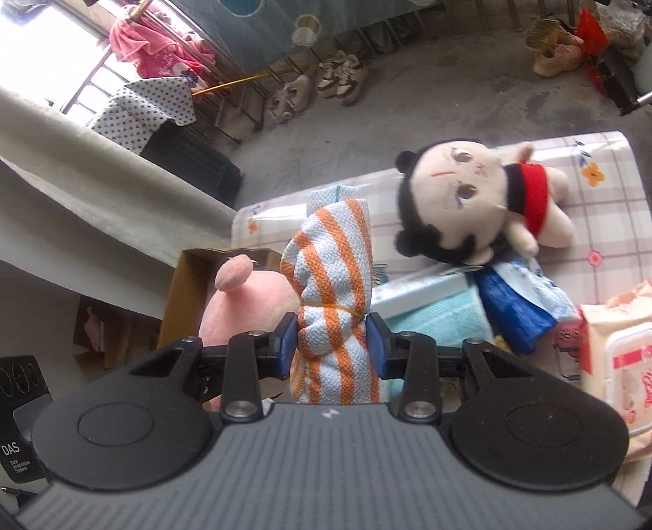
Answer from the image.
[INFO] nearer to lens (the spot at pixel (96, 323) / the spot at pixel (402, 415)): spot at pixel (402, 415)
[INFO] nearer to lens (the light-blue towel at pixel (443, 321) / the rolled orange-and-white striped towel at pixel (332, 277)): rolled orange-and-white striped towel
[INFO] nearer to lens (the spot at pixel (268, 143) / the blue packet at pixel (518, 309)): blue packet at pixel (518, 309)
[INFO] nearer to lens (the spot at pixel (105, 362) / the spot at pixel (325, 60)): spot at pixel (105, 362)
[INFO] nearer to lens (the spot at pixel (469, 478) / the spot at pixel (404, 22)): spot at pixel (469, 478)
